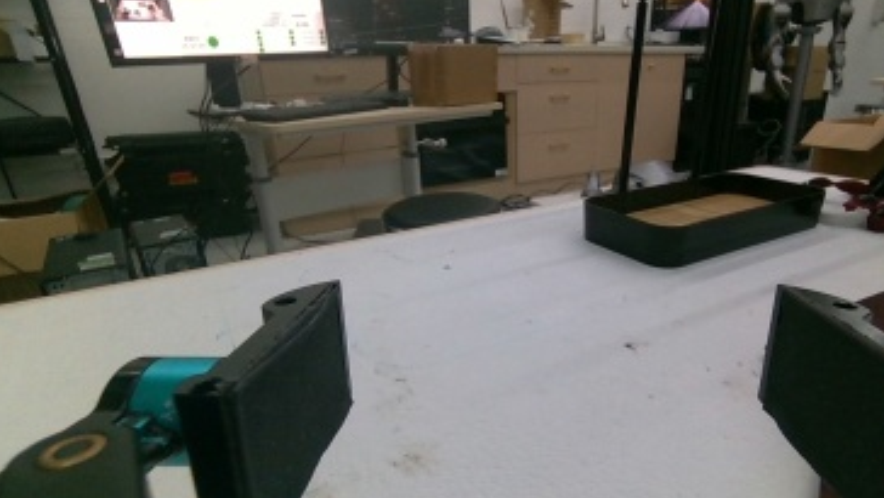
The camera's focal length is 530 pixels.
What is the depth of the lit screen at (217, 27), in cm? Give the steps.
True size ≈ 55.0 cm
Edges: (115, 27), (324, 27)
Size in the image = 324 - 115 = 209 px
Distance from the camera = focal length · true size / size in the image = 530 · 55.0 / 209 = 139.5 cm
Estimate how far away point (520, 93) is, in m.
2.732
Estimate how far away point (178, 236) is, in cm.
146.1
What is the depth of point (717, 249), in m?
0.382
